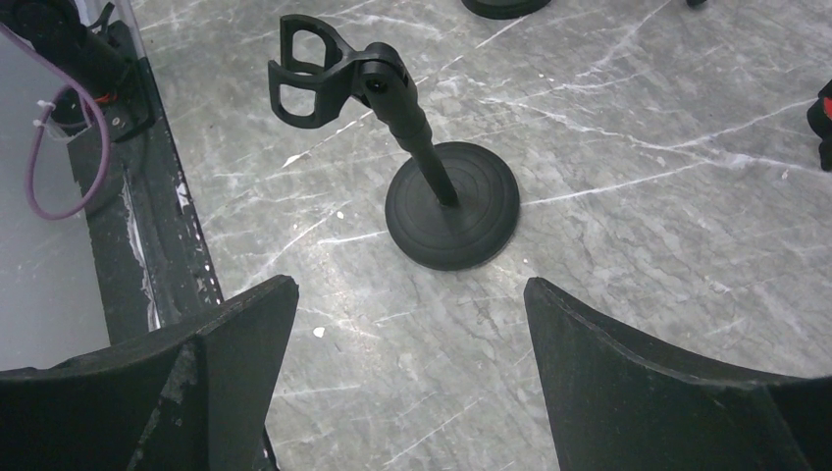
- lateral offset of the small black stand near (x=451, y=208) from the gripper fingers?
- 2.8 cm right
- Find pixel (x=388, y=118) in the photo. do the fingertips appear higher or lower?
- lower
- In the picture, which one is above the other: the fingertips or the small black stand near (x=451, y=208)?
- the small black stand near (x=451, y=208)
